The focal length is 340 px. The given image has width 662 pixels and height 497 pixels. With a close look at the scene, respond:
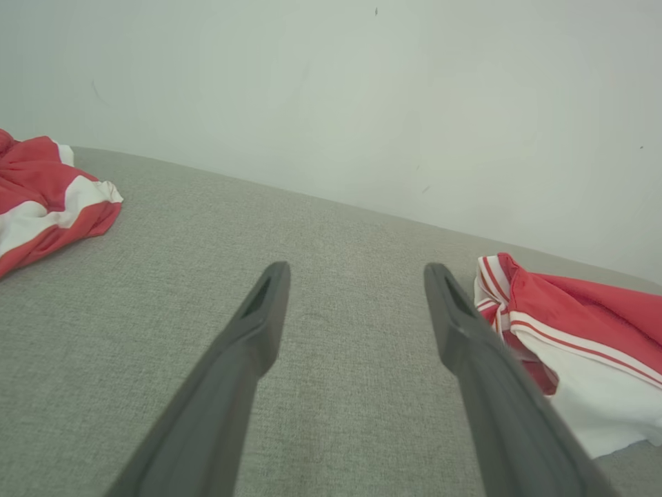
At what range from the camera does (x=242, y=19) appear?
0.53 meters

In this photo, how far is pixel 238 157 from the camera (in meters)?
0.63

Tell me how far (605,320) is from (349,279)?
218mm

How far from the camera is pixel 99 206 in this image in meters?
0.28

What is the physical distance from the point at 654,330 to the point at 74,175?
51.2cm

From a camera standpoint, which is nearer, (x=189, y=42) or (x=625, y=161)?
(x=189, y=42)

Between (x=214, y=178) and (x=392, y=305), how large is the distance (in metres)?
0.29

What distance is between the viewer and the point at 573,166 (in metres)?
0.64

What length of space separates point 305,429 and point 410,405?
70 millimetres

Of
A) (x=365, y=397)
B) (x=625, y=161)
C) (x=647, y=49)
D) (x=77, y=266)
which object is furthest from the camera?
(x=625, y=161)

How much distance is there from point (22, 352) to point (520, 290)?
0.34m

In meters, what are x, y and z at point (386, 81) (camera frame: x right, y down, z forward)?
(0.094, -0.281, 0.568)

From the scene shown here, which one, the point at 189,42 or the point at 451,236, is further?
the point at 189,42

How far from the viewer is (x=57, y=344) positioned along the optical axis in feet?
0.63

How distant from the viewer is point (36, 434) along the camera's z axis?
0.506 feet

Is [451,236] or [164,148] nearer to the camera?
[451,236]

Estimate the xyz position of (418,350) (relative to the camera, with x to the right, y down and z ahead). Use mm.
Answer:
(66, 76, 245)

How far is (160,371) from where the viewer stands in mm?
192

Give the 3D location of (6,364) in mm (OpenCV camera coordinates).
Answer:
(-175, 62, 177)

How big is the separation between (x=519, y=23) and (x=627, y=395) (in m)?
0.57

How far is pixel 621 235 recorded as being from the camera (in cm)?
71.7

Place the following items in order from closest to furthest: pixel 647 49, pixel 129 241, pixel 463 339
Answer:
pixel 463 339
pixel 129 241
pixel 647 49

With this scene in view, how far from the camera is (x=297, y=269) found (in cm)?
29.3
